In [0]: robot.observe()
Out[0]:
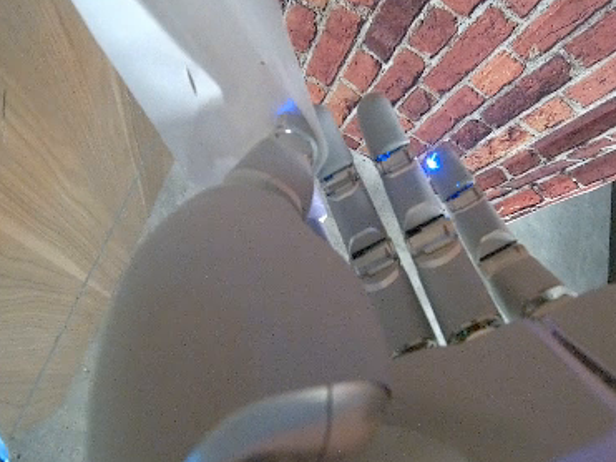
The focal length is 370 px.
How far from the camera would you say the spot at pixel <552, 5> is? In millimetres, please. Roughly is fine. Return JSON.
{"answer_mm": 531}
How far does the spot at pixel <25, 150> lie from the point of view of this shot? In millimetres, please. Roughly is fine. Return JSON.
{"answer_mm": 317}
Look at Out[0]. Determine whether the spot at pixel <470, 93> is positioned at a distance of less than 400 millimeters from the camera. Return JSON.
{"answer": false}
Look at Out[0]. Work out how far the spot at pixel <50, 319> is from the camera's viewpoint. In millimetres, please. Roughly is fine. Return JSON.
{"answer_mm": 503}
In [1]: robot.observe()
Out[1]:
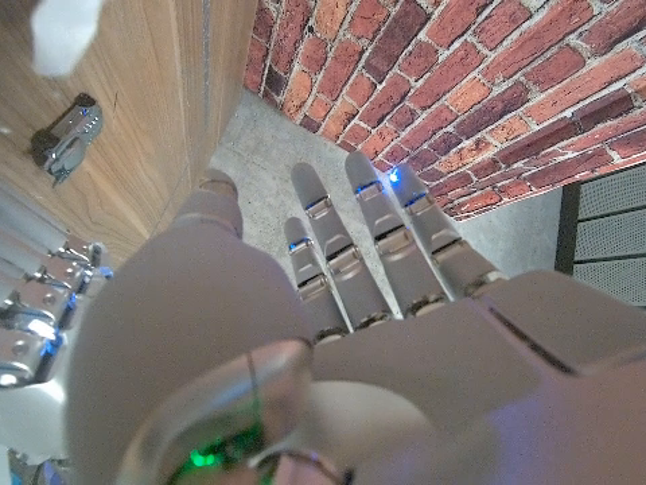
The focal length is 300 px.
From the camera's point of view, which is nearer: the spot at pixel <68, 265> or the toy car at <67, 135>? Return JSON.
{"answer": "spot at pixel <68, 265>"}
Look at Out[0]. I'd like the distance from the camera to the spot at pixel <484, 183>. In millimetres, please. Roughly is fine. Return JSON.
{"answer_mm": 930}
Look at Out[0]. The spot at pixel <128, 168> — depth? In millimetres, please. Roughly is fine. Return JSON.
{"answer_mm": 593}
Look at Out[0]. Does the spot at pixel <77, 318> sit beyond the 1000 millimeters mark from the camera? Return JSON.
{"answer": false}
